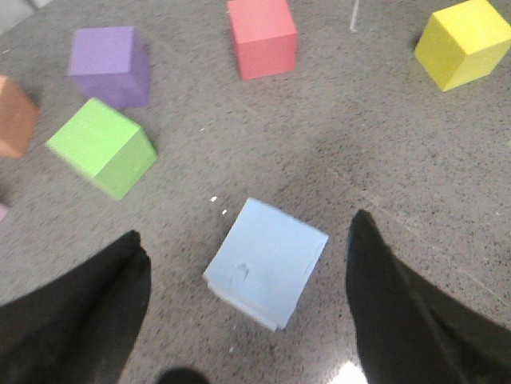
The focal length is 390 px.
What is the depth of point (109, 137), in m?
0.352
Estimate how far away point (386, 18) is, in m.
0.484
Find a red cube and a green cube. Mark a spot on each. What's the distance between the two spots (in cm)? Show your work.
Red cube: pixel (265, 36), depth ≈ 40.0 cm
Green cube: pixel (107, 147), depth ≈ 34.8 cm
Gap across the image ≈ 18.3 cm
Depth gap = 40.0 − 34.8 = 5.2 cm
Total distance = √(gap across the image² + depth gap²) = √(18.3² + 5.2²) = 19.0 cm
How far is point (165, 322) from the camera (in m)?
0.345
